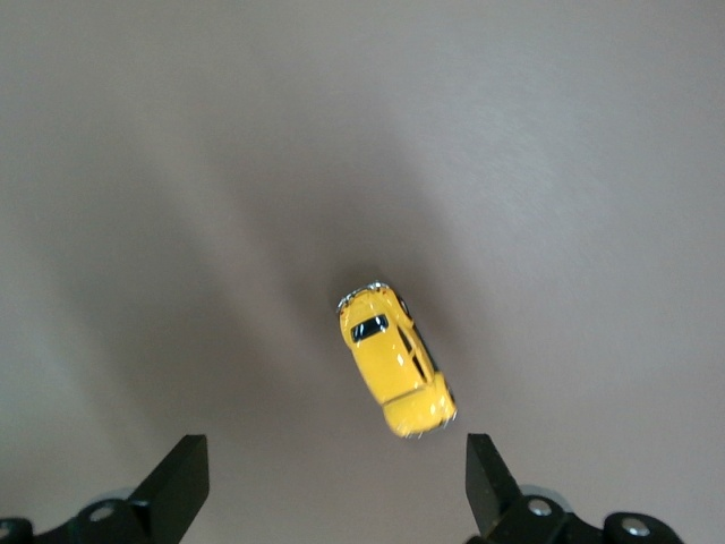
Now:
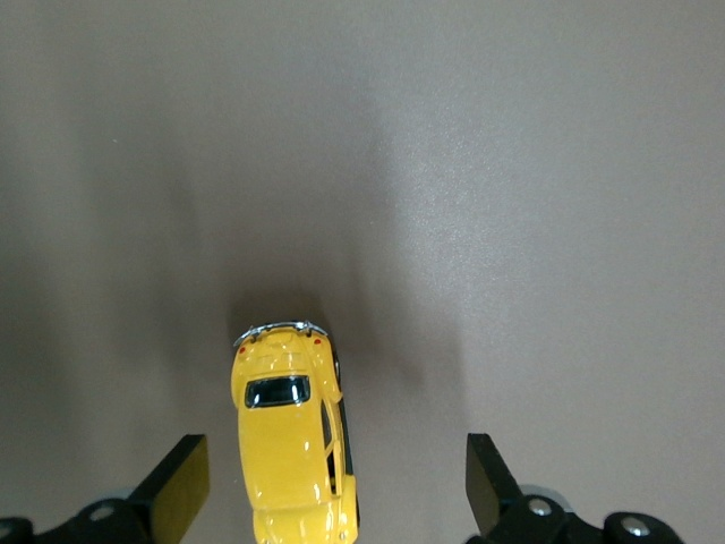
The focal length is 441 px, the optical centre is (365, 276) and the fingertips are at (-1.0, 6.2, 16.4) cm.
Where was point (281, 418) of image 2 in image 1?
[377, 343]
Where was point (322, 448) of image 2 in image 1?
[407, 354]
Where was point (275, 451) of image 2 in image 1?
[381, 365]
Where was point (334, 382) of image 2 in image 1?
[404, 315]
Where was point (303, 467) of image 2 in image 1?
[400, 369]
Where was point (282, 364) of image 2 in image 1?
[367, 311]
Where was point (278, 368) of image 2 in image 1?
[365, 315]
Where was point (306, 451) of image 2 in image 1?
[399, 360]
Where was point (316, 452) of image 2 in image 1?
[405, 358]
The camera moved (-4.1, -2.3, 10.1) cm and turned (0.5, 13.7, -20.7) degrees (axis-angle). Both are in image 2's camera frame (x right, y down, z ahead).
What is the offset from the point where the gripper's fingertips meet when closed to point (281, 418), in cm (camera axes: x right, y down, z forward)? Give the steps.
Same point in image 1: (377, 343)
Lens distortion: small
Without the rotation = (377, 343) rotated by (-0.5, -13.7, 20.7) degrees = (246, 329)
Parallax in y = 329 − 418 = -89 px
Pixels from centre = 329 − 276 = 53 px
Depth = (focal length × move down − pixels from centre × move ahead) ÷ parallax = (441 × (-2.3) − 53 × 10.1) ÷ (-89) = (-1014.3 − 535.3) ÷ (-89) = -1549.6 ÷ (-89) = 17.4 cm
Right of the camera = (x − centre x) × depth ÷ focal length = (281 − 365) × 17.4 ÷ 441 = -3.3 cm
Down from the camera = (y − centre y) × depth ÷ focal length = (418 − 276) × 17.4 ÷ 441 = 5.6 cm
From the fingertips = (right, down, depth) − fingertips = (-3.3, 5.6, 17.4) − (-1.0, 6.2, 16.4) = (-2.3, -0.6, 1.0) cm
Between the fingers? maybe
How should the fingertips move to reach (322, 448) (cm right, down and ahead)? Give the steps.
Same point in image 1: (407, 354)
Lens distortion: small
Without the rotation = (407, 354) rotated by (-0.5, -13.7, 20.7) degrees = (272, 350)
Parallax in y = 350 − 448 = -98 px
Pixels from centre = 350 − 276 = 74 px
Depth = (focal length × move down − pixels from centre × move ahead) ÷ parallax = (441 × (-2.3) − 74 × 10.1) ÷ (-98) = (-1014.3 − 747.4) ÷ (-98) = -1761.7 ÷ (-98) = 18.0 cm
Right of the camera = (x − centre x) × depth ÷ focal length = (322 − 365) × 18.0 ÷ 441 = -1.8 cm
Down from the camera = (y − centre y) × depth ÷ focal length = (448 − 276) × 18.0 ÷ 441 = 7.0 cm
From the fingertips = (right, down, depth) − fingertips = (-1.8, 7.0, 18.0) − (-1.0, 6.2, 16.4) = (-0.8, 0.8, 1.6) cm
Between the fingers? maybe
